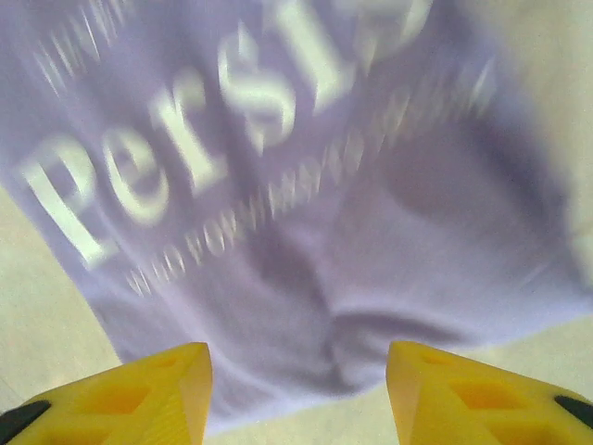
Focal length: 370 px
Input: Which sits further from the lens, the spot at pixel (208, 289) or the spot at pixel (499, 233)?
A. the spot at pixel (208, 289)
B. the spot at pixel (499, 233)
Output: A. the spot at pixel (208, 289)
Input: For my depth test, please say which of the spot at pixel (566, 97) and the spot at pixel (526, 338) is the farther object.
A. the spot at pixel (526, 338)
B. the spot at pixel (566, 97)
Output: A. the spot at pixel (526, 338)
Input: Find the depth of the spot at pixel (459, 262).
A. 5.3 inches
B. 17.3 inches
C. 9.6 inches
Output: A. 5.3 inches
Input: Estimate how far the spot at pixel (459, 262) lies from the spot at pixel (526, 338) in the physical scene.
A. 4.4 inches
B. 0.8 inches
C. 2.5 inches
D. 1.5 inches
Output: D. 1.5 inches
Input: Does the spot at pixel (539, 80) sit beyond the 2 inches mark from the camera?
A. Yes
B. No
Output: A. Yes
